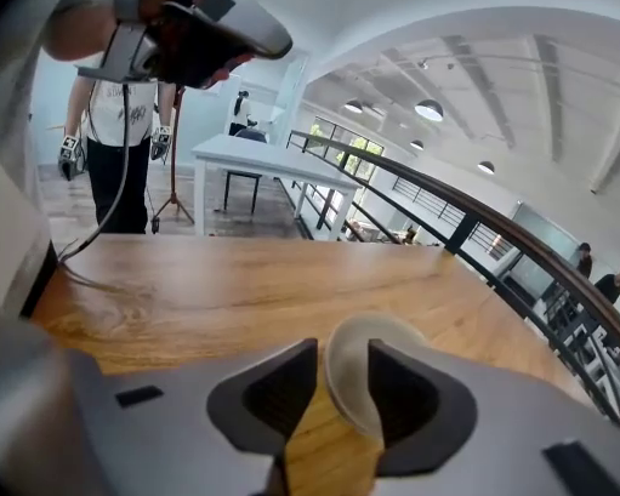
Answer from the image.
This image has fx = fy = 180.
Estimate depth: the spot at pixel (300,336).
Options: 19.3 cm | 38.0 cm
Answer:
19.3 cm
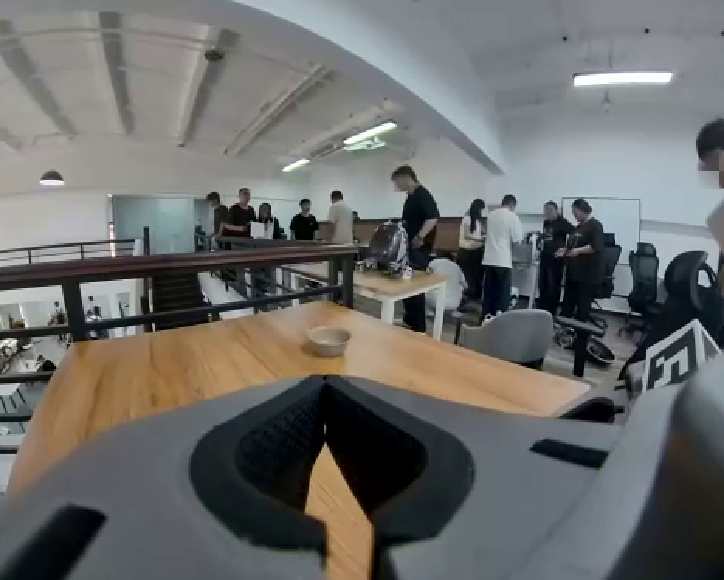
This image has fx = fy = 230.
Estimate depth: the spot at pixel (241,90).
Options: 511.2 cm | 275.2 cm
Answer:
275.2 cm
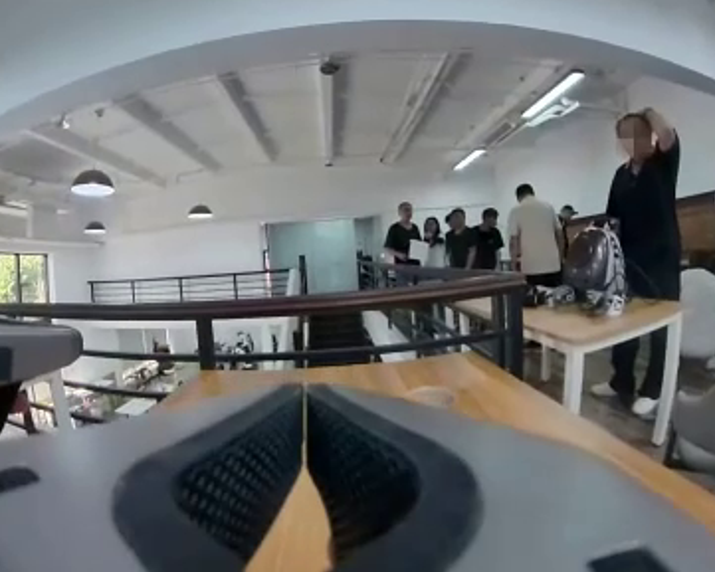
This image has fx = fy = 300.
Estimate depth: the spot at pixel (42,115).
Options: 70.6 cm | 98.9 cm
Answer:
98.9 cm
